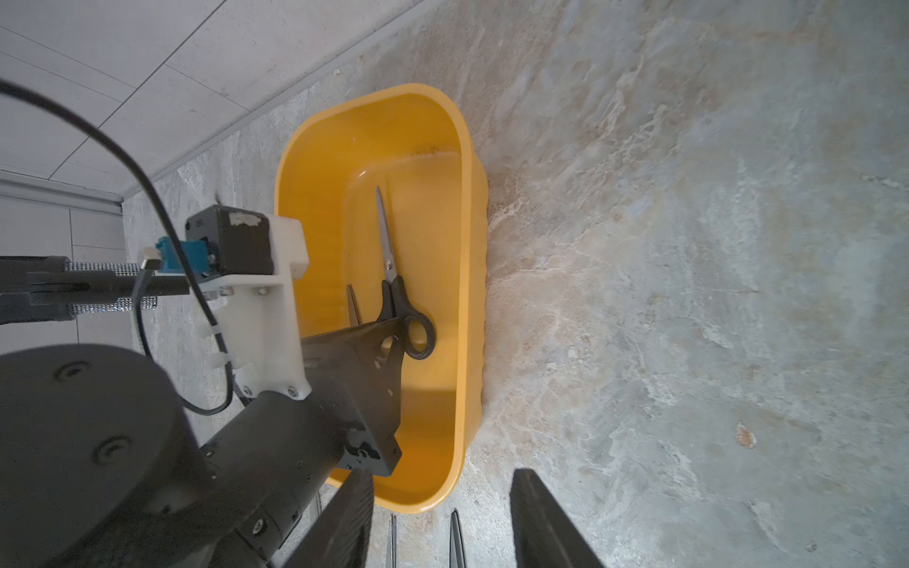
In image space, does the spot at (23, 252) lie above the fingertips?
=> yes
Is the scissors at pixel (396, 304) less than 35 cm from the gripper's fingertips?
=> yes
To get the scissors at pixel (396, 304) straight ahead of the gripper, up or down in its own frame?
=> down
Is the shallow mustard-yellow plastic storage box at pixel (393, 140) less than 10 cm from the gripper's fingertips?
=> no
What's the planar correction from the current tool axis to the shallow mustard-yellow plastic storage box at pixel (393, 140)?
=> 4.1 cm left, then 8.1 cm up
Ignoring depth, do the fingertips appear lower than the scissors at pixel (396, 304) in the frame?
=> yes
